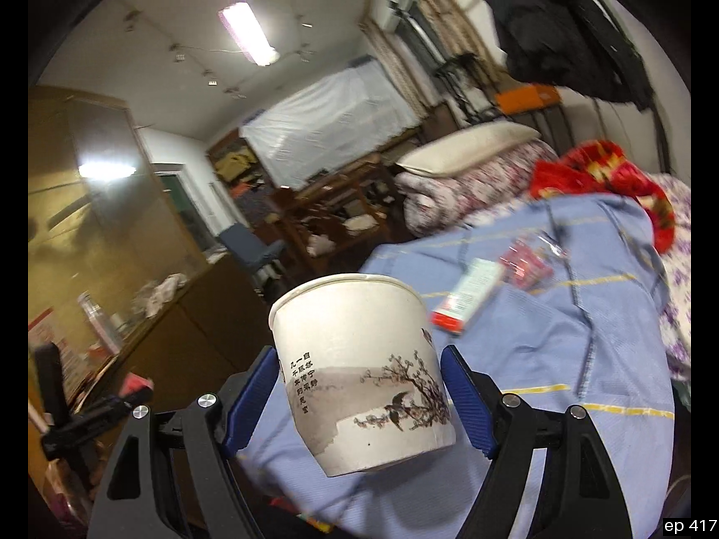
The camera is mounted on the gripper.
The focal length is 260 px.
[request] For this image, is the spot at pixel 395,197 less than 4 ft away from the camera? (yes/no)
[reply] no
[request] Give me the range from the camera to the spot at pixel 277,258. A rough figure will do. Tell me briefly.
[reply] Roughly 7 ft from the viewpoint.
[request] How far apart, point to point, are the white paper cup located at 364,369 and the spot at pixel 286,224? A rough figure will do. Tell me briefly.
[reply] About 4 ft apart.
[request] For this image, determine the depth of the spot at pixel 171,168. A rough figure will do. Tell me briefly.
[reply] About 6 ft.
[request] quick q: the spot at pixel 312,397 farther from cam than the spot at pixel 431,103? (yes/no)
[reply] no
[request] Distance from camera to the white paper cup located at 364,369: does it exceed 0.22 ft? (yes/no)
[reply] yes
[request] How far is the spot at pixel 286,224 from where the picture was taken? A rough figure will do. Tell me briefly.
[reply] About 4 ft.
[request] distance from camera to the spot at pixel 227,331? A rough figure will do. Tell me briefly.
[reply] Around 3 ft.
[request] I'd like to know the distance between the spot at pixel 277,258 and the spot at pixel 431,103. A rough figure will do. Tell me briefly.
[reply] Somewhere around 8 ft.
